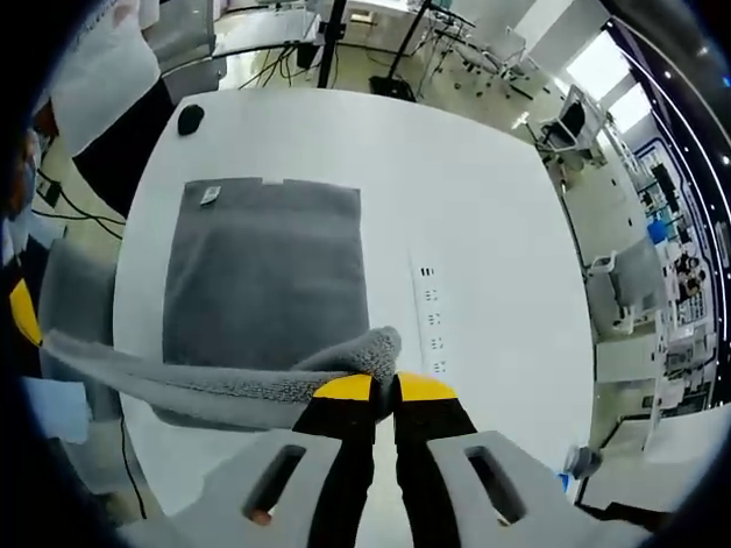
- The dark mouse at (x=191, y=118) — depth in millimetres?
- approx. 362 millimetres
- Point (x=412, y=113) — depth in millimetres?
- approx. 538 millimetres
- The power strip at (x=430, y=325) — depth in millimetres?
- approx. 400 millimetres
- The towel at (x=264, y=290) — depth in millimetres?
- approx. 347 millimetres
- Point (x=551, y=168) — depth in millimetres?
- approx. 2073 millimetres
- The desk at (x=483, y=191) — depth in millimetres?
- approx. 520 millimetres
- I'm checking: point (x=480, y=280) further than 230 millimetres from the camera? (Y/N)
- Y
